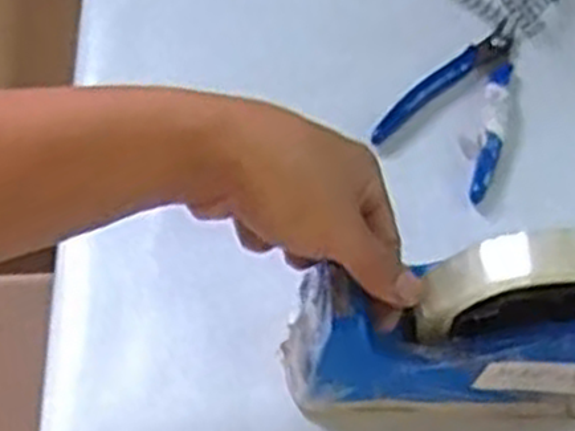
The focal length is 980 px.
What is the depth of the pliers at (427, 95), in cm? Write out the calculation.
Edge pixels: (500, 27), (476, 206)
Physical span across the line of sight ≈ 10.3 cm
Span in the image = √((500 - 476)² + (206 - 27)²) = 181 px
Distance from the camera = focal length × physical span / span in the image = 980 × 10.3 / 181 = 55.8 cm
